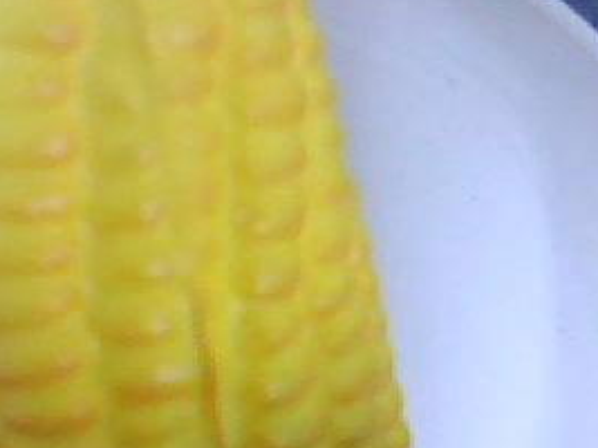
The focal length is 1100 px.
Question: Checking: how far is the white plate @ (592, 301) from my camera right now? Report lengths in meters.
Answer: 0.202 meters

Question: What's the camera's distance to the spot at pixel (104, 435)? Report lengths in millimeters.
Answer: 83 millimeters

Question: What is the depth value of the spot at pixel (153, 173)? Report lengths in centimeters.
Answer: 8.2 centimeters

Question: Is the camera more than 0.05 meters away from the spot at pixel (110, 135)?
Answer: Yes

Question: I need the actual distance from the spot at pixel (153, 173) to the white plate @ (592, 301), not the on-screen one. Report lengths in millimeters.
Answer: 136 millimeters

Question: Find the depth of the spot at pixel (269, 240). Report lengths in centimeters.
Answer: 8.7 centimeters

